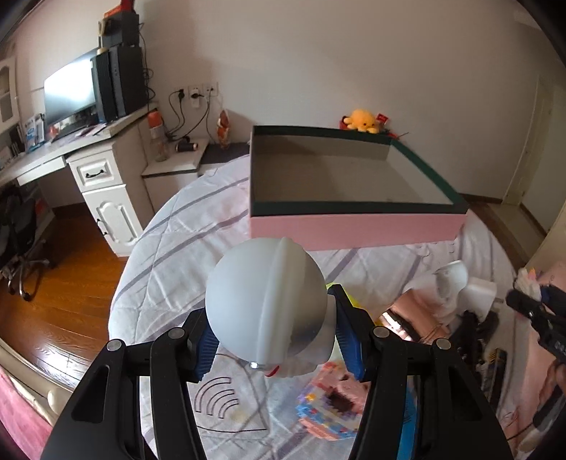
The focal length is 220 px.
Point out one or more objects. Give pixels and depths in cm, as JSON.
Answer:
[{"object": "pink box", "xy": [354, 230], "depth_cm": 21.5}, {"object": "bed", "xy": [173, 248], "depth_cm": 21.3}]

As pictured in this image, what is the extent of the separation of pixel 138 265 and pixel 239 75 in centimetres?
119.3

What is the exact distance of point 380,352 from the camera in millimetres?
66

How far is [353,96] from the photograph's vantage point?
113.5 cm

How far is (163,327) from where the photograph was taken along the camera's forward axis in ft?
0.488

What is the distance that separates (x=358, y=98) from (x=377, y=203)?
129.2 cm

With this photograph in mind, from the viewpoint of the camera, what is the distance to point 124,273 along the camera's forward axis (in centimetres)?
18.7

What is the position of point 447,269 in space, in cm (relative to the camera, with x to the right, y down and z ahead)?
(15.3, 3.5, 16.2)

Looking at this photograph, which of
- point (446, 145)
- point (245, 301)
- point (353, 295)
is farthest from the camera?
point (446, 145)

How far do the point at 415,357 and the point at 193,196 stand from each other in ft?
0.967

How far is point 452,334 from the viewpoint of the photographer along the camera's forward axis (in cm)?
14.9

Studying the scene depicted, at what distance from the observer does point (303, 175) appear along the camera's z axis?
334 millimetres

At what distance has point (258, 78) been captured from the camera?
101.8 cm

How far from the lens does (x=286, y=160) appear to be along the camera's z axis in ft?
1.209

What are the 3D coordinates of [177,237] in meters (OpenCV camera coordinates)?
(-0.115, 0.008, 0.224)

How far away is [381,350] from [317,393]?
7.2 cm

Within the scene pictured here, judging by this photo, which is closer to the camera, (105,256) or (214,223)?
(214,223)

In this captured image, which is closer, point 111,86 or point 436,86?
point 111,86
